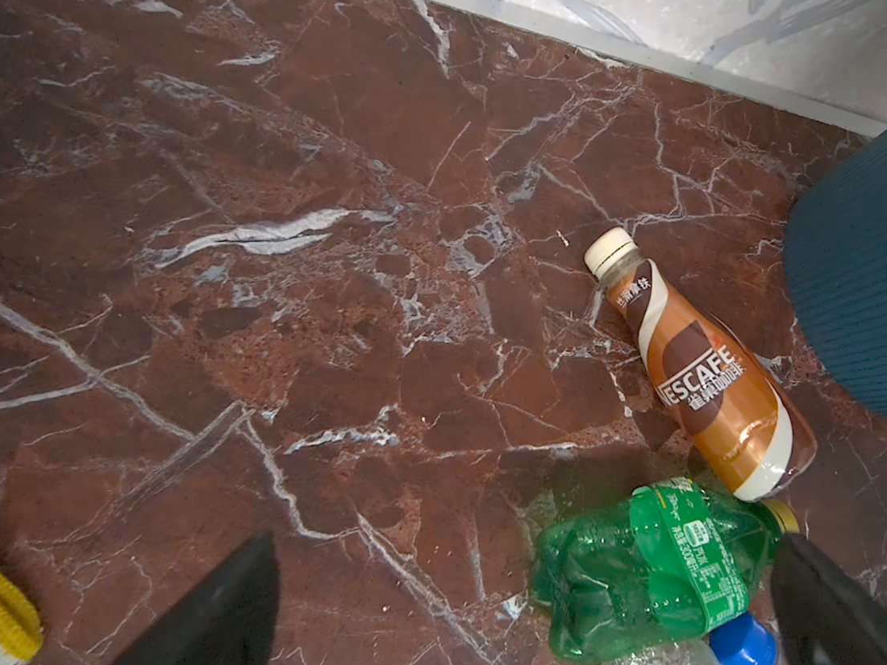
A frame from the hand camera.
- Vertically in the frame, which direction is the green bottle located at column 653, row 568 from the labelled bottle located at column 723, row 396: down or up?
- down
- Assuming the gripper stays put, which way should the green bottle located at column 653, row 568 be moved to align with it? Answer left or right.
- left
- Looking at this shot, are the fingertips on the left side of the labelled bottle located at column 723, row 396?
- yep
